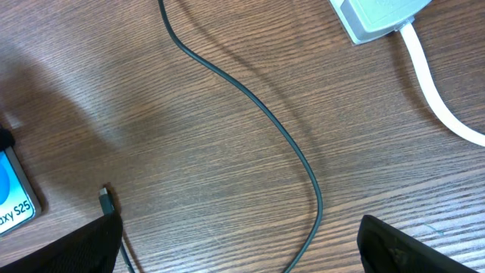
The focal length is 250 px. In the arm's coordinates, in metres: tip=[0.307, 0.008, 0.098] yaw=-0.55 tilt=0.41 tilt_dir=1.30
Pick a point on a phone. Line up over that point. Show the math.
Phone: at (20, 208)
Where the gripper would land: (256, 173)
Error right in the picture ≈ -0.220 m
Error up in the picture ≈ -0.040 m
Picture right, in the arm's axes = (cos(yaw), sin(yaw)) = (cos(-0.55), sin(-0.55)) = (0.853, -0.523)
Picture up, in the arm's axes = (-sin(yaw), cos(yaw)) = (0.523, 0.853)
Move = error right · picture right + error up · picture up = -0.220 · (0.853, -0.523) + (-0.040) · (0.523, 0.853) = (-0.209, 0.081) m
Target = tip + move = (0.307, 0.008) + (-0.209, 0.081) = (0.098, 0.089) m
Length of the move = √((-0.209)² + 0.081²) = 0.224 m
Lined up to begin with (within 0.02 m)? 0.224 ≥ 0.02, so no
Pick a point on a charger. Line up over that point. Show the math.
Charger: at (373, 18)
Where the gripper would land: (256, 173)
Error right in the picture ≈ 0.080 m
Error up in the picture ≈ 0.112 m
Picture right, in the arm's axes = (cos(yaw), sin(yaw)) = (cos(-0.55), sin(-0.55)) = (0.853, -0.523)
Picture up, in the arm's axes = (-sin(yaw), cos(yaw)) = (0.523, 0.853)
Move = error right · picture right + error up · picture up = 0.080 · (0.853, -0.523) + 0.112 · (0.523, 0.853) = (0.127, 0.054) m
Target = tip + move = (0.307, 0.008) + (0.127, 0.054) = (0.434, 0.062) m
Length of the move = √(0.127² + 0.054²) = 0.138 m
Lined up to begin with (within 0.02 m)? 0.138 ≥ 0.02, so no
